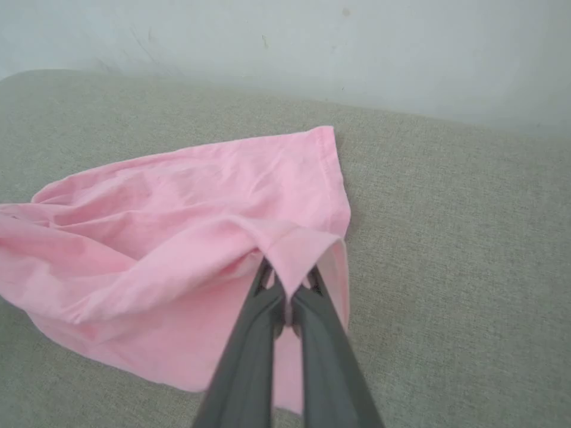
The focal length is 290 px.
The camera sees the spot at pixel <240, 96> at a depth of 37.7 cm.
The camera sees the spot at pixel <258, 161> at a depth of 28.5 cm.
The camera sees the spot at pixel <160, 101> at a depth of 38.5 cm.
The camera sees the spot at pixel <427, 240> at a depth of 22.5 cm.
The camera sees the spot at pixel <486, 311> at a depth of 19.4 cm.
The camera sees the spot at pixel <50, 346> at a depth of 22.0 cm.
